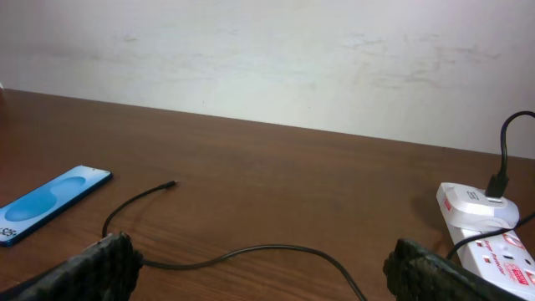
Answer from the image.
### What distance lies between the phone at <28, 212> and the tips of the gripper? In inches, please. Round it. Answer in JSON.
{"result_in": 16}

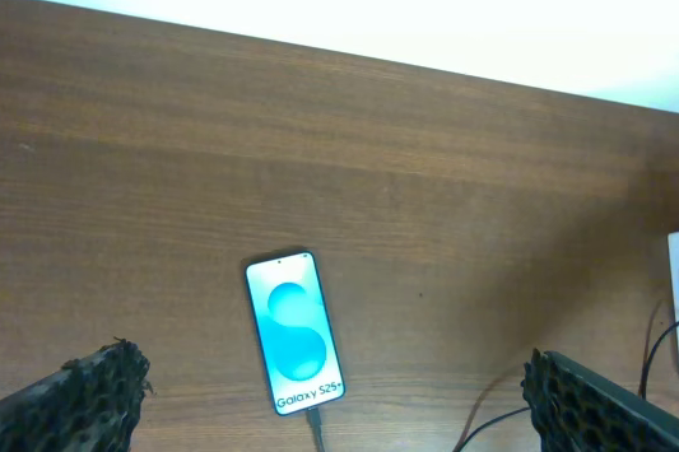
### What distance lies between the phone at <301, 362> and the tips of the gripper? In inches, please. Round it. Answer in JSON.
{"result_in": 14}

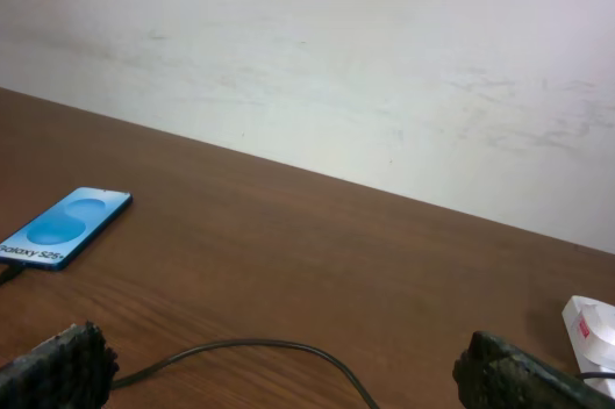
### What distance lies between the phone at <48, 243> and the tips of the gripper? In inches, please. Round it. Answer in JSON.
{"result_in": 15}

